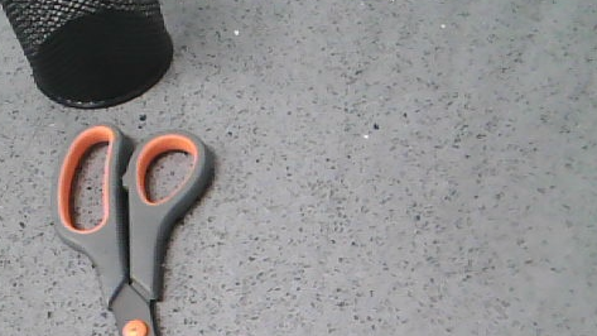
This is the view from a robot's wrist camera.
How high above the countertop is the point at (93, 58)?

0.029 metres

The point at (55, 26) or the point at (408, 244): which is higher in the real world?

the point at (55, 26)

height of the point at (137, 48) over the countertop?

0.023 metres

